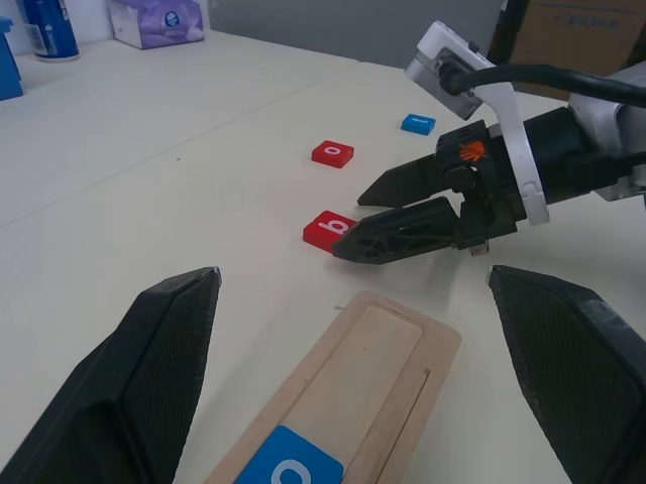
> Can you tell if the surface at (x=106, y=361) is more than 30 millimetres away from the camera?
Yes.
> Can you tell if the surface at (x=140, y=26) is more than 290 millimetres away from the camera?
Yes.
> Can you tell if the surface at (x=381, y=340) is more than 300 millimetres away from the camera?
No.
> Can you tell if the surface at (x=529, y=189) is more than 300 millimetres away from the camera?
No.
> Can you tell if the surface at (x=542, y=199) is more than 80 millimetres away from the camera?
Yes.
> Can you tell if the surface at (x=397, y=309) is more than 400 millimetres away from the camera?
No.
